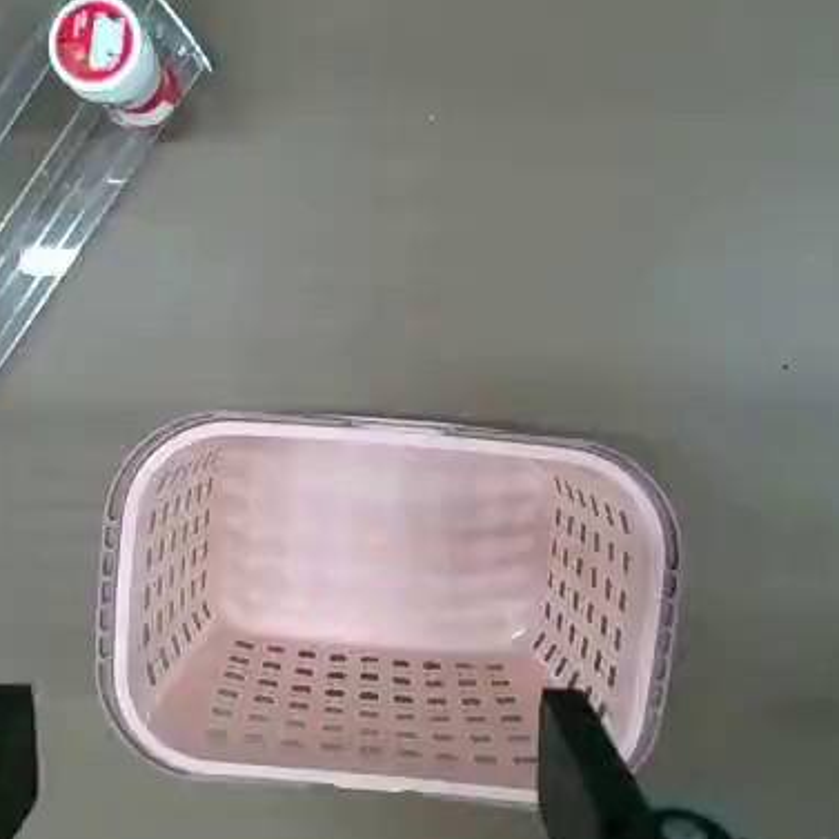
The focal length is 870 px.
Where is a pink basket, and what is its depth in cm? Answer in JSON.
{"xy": [346, 604], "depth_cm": 62.4}
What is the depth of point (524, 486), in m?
0.609
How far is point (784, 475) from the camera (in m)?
0.613
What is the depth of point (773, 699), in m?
0.630
